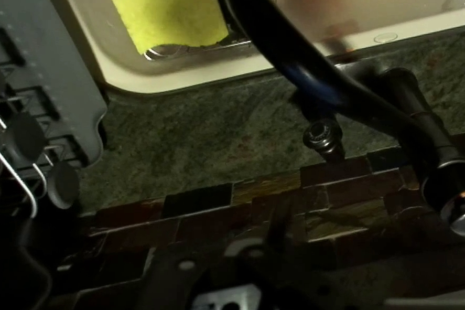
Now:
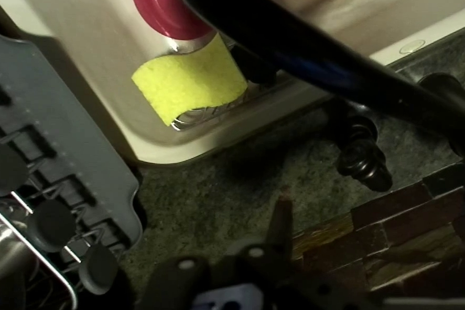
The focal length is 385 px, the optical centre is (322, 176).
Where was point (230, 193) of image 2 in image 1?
[194, 133]
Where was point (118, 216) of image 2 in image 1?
[80, 135]
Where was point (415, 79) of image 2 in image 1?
[382, 69]
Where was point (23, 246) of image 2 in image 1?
out of view
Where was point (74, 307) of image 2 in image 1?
[32, 215]
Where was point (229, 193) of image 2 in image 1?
[193, 132]
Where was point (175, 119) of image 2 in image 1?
[149, 49]
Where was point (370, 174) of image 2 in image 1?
[330, 150]
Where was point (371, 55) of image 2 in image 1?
[349, 36]
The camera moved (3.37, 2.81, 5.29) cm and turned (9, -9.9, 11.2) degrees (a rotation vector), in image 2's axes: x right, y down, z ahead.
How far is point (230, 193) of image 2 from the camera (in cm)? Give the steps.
In image 1: (194, 133)
Lens distortion: small
With the camera's turn undone = (194, 133) rotated by (-9, 9.9, -11.2) degrees = (264, 212)
Shift in x = 264 - 230 = 34 px
Pixels from centre = 264 - 322 = -58 px
Depth = (focal length * move right - pixels from centre * move ahead) / shift = (385 * 3.37 - (-58) * 5.29) / 34 = (1297.45 - (-306.82)) / 34 = 1604.27 / 34 = 47.2 cm
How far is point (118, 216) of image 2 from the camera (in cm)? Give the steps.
In image 1: (80, 135)
Lens distortion: small
With the camera's turn undone = (80, 135) rotated by (-9, 9.9, -11.2) degrees = (166, 234)
Shift in x = 166 - 118 = 48 px
Pixels from centre = 166 - 322 = -156 px
Depth = (focal length * move right - pixels from centre * move ahead) / shift = (385 * 3.37 - (-156) * 5.29) / 48 = (1297.45 - (-825.24)) / 48 = 2122.69 / 48 = 44.2 cm
